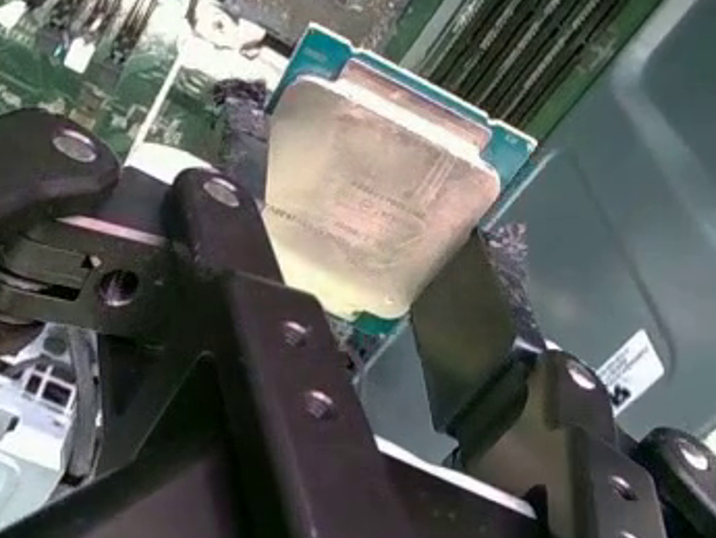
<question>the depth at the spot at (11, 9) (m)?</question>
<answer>0.235 m.</answer>
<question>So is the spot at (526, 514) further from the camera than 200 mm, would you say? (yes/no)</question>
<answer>No.</answer>
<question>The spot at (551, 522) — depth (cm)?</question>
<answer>9.2 cm.</answer>
